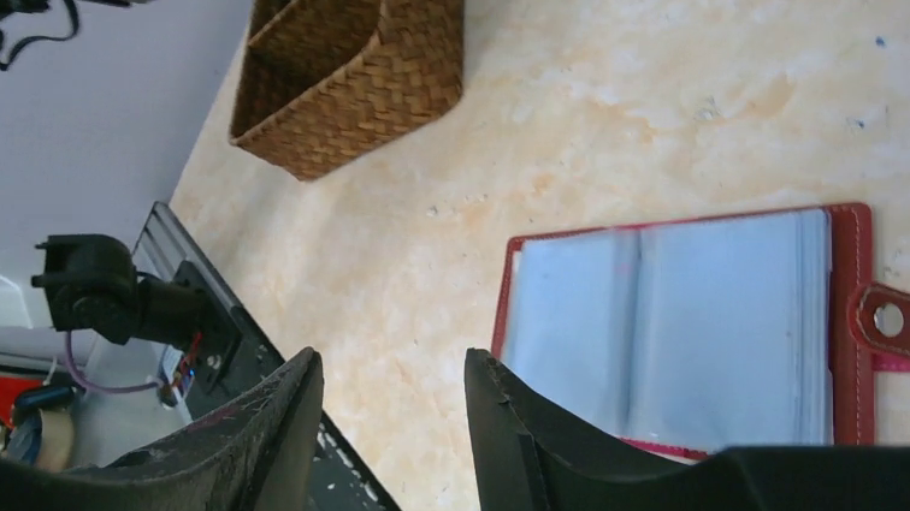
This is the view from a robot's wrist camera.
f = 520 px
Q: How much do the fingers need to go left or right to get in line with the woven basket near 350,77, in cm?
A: left 3.4 cm
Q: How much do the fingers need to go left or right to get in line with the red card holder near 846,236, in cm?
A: right 16.6 cm
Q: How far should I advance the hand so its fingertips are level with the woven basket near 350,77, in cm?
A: 24.1 cm
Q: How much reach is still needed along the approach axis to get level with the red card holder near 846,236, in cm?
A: 5.5 cm
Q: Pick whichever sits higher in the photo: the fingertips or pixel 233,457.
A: the fingertips
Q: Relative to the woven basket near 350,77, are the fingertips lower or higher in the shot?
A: lower
